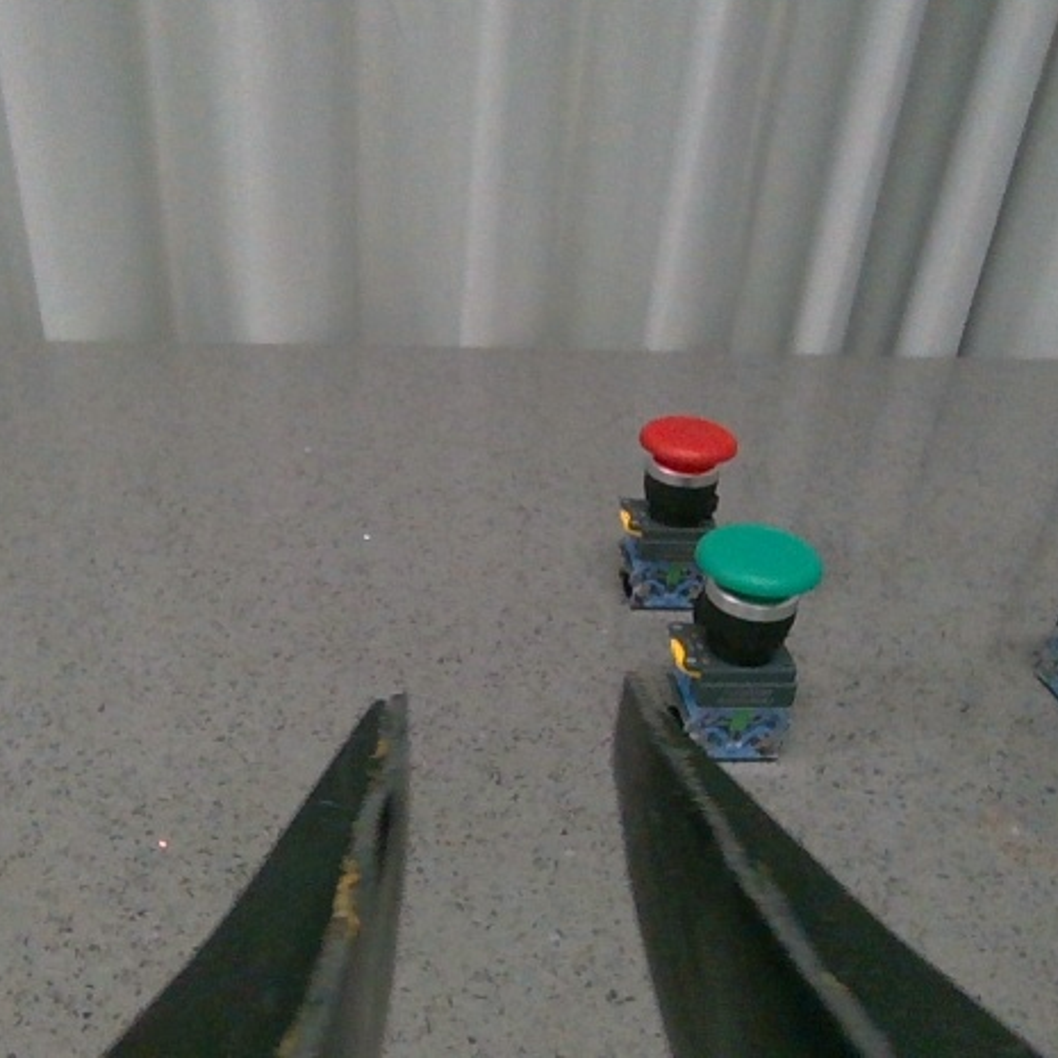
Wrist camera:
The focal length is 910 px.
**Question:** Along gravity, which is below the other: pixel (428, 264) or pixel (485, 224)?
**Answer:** Pixel (428, 264).

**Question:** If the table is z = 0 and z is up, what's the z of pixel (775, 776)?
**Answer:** 0.0 inches.

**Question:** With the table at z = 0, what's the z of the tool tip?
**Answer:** 5.9 inches.

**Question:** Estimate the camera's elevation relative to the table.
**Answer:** 8.6 inches.

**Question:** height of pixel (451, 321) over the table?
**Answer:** 0.6 inches.

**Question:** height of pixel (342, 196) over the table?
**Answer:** 3.9 inches.

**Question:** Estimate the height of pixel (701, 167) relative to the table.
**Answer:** 4.9 inches.

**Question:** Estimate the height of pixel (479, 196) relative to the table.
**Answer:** 4.1 inches.

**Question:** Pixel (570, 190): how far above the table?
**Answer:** 4.2 inches.

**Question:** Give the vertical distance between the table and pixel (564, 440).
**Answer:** 0.0 inches.

